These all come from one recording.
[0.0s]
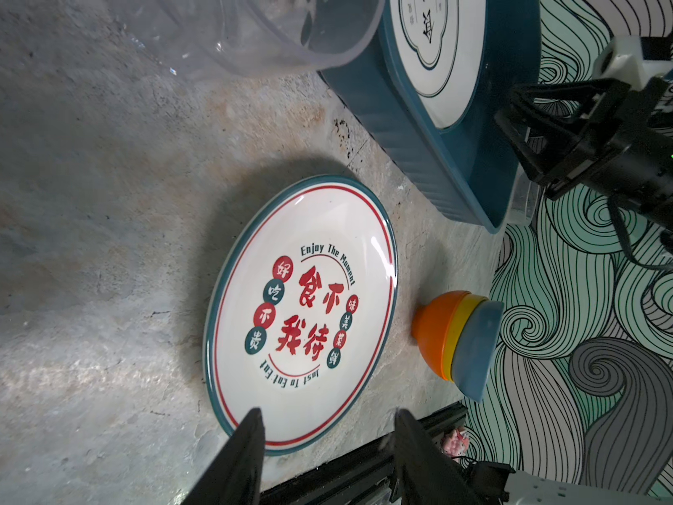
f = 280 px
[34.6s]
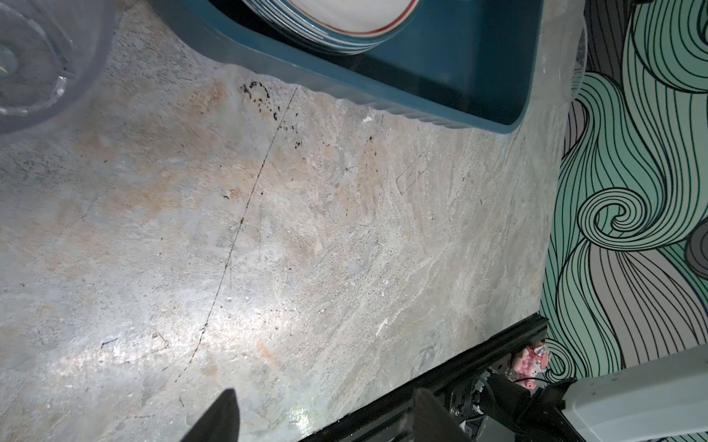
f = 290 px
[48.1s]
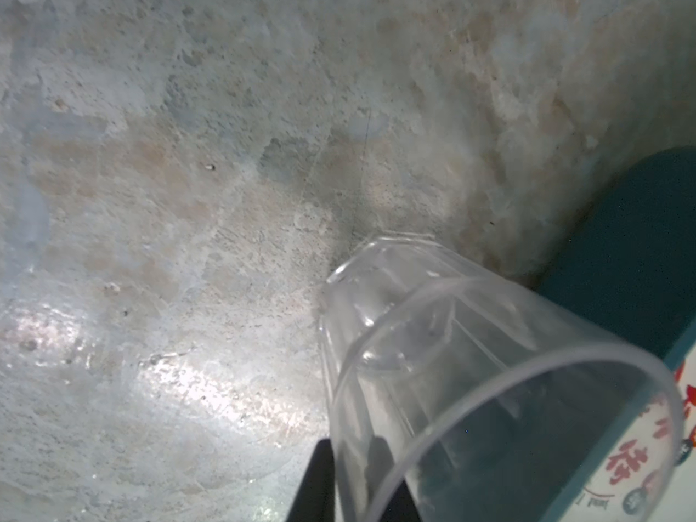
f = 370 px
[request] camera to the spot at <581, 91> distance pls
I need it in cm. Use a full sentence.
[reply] The camera is separated from the spot at <581, 91> by 15.6 cm.
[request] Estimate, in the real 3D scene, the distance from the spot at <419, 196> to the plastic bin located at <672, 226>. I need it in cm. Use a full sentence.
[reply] The segment joining the spot at <419, 196> and the plastic bin located at <672, 226> has a length of 8.7 cm.
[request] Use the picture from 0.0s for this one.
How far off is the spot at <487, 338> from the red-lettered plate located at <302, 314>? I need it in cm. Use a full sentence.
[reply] The straight-line distance between the red-lettered plate located at <302, 314> and the spot at <487, 338> is 21.3 cm.
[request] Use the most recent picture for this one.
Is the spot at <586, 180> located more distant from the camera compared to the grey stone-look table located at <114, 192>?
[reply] yes
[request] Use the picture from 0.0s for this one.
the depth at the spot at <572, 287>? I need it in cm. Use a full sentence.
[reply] The photo places the spot at <572, 287> at a depth of 68.2 cm.
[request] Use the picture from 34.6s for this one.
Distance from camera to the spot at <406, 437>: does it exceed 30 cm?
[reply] yes
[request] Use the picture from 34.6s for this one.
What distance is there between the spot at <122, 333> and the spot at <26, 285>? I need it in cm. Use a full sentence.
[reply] The distance of the spot at <122, 333> from the spot at <26, 285> is about 5.3 cm.
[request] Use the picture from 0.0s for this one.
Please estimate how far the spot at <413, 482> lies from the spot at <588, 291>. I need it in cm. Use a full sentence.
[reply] The real-world distance between the spot at <413, 482> and the spot at <588, 291> is approximately 81.1 cm.
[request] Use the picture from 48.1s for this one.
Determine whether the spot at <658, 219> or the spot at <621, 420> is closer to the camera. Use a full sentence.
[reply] Out of the spot at <658, 219> and the spot at <621, 420>, closest to the camera is the spot at <621, 420>.
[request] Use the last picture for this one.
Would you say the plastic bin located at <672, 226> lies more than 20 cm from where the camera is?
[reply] no
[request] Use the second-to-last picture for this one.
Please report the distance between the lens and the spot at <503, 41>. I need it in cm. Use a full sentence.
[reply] The estimated depth of the spot at <503, 41> from the camera is 33.7 cm.
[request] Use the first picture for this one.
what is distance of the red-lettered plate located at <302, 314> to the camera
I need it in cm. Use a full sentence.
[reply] The camera is separated from the red-lettered plate located at <302, 314> by 22.3 cm.
